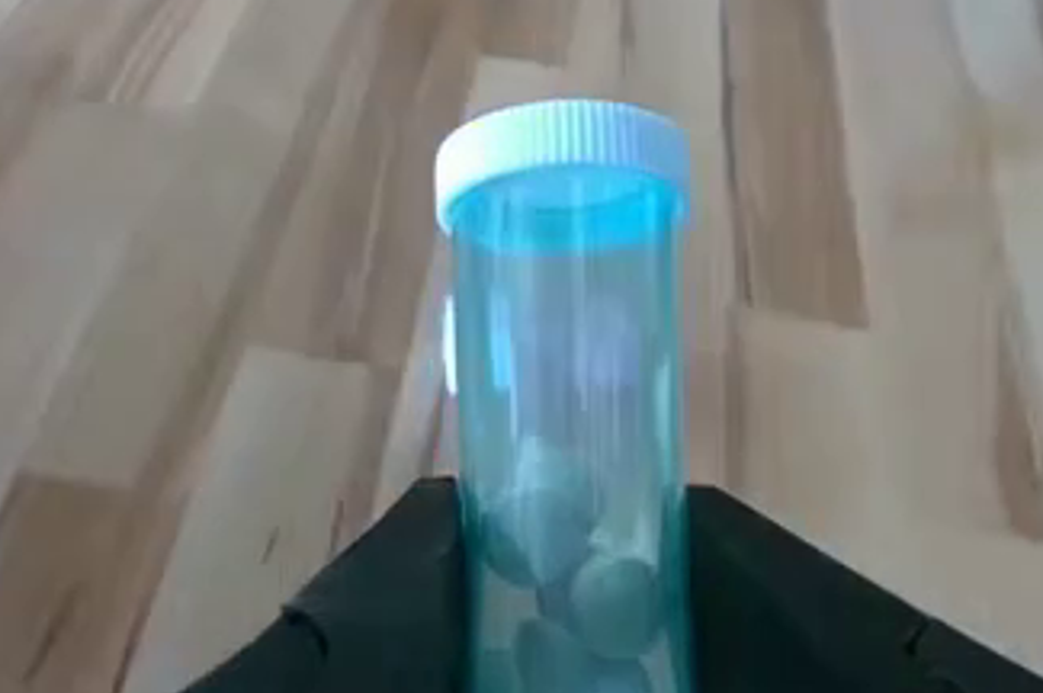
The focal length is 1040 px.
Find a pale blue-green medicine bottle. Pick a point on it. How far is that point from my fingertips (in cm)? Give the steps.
Where the fingertips would meet: at (587, 536), depth ≈ 11.0 cm
Pale blue-green medicine bottle: at (560, 171), depth ≈ 9.8 cm
Ahead = object depth − fingertip depth = 9.8 − 11.0 = -1.2 cm
Right of the fingertips ≈ -0.4 cm
Down from the fingertips ≈ -3.6 cm
Total distance = √(ahead² + right² + down²) = √((-1.2)² + (-0.4)² + (-3.6)²) = 3.8 cm
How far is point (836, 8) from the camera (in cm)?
41.0
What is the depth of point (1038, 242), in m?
0.336
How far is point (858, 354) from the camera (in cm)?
30.0
